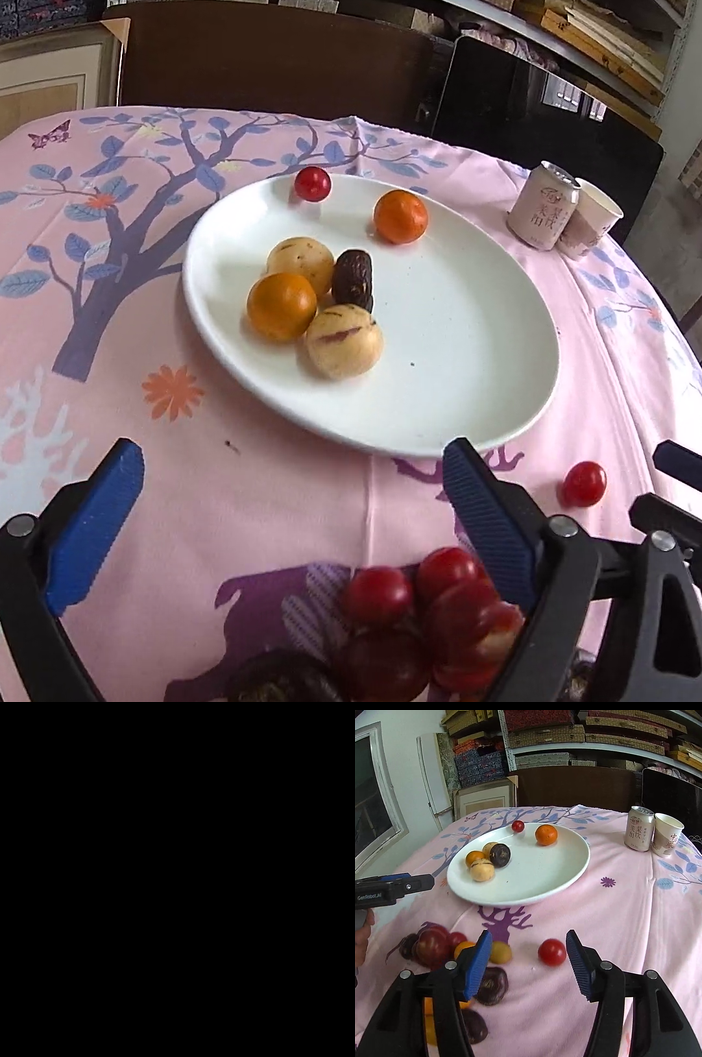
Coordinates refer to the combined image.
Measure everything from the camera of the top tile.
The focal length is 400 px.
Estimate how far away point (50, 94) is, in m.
0.775
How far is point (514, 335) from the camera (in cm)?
25.6
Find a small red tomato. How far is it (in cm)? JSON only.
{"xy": [313, 183], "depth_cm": 29.4}
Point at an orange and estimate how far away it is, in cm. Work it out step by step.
Location: (281, 307)
Edges: (281, 272), (281, 345)
Apparent size = 345 - 272 = 73 px
Actual size: about 3.8 cm
Depth = focal length * actual size / apparent size = 400 * 3.8 / 73 = 20.8 cm
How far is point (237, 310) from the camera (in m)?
0.235
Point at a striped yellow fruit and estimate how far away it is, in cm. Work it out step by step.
Location: (345, 341)
Edges: (308, 359), (377, 324)
Apparent size = sqrt((377 - 308)^2 + (359 - 324)^2) = 77 px
Actual size: about 4.1 cm
Depth = focal length * actual size / apparent size = 400 * 4.1 / 77 = 21.3 cm
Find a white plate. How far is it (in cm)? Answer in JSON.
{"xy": [460, 377], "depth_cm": 23.3}
